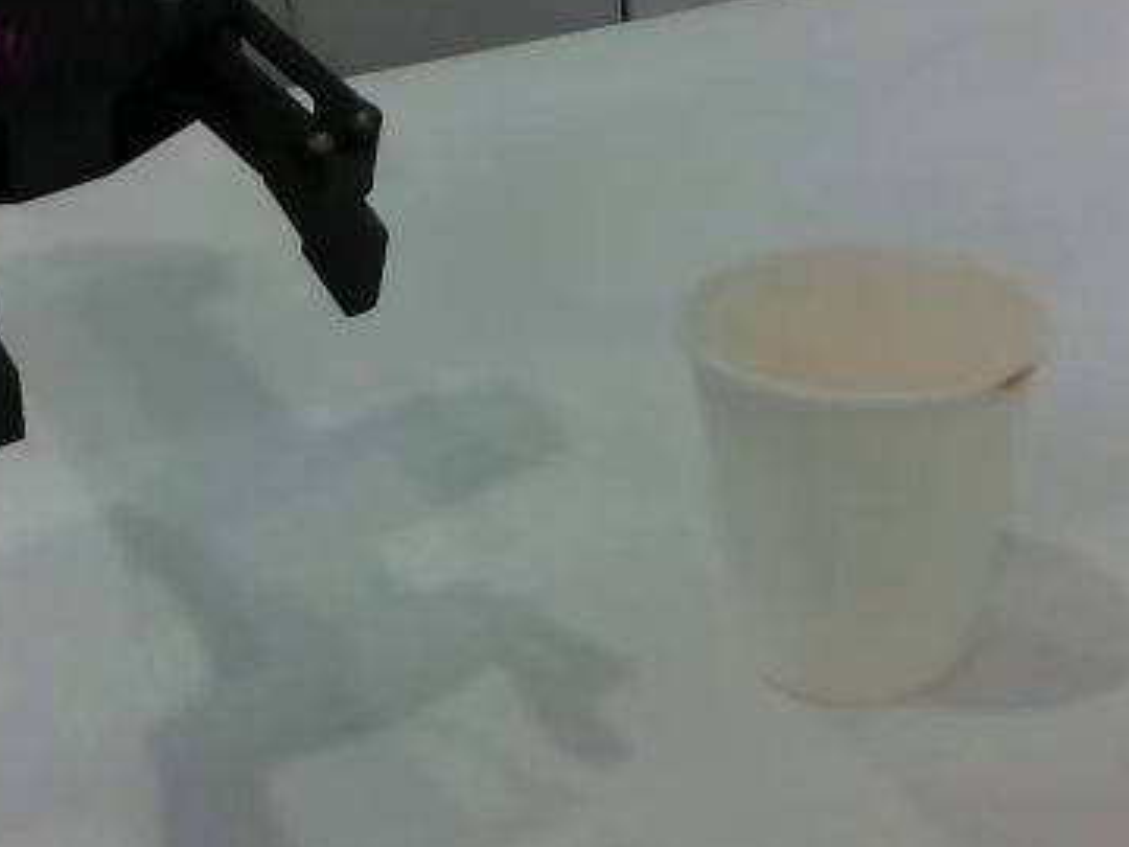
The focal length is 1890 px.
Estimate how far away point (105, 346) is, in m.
0.610
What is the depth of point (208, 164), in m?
0.734
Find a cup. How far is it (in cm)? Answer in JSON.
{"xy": [904, 503], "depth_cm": 38.4}
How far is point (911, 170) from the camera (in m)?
0.666
